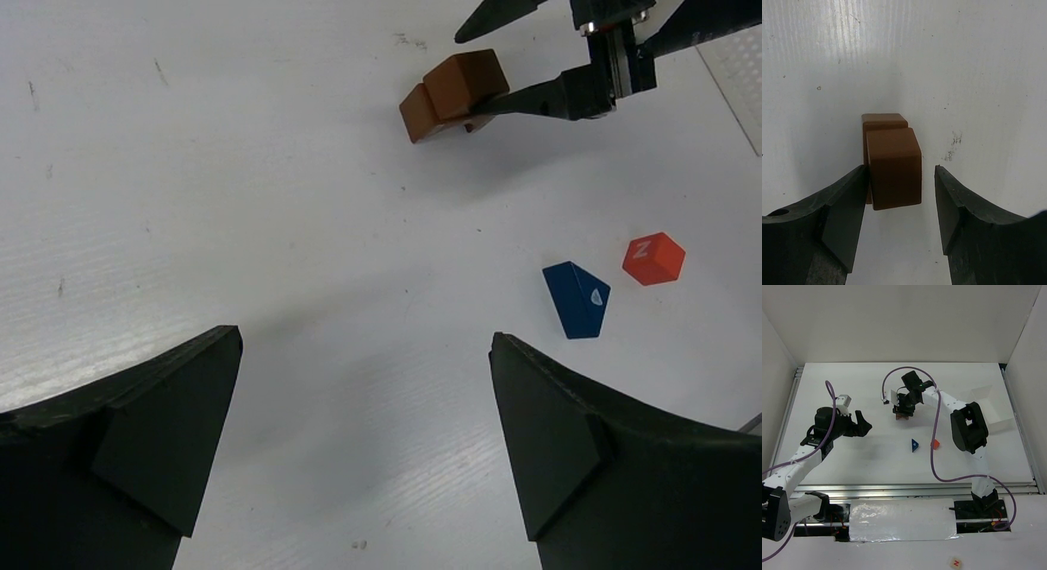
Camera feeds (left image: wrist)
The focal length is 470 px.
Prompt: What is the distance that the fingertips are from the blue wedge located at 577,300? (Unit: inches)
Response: Around 9.2 inches

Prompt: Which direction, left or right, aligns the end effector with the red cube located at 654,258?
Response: Right

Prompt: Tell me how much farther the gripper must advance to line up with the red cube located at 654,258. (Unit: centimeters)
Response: Around 16.7 centimeters

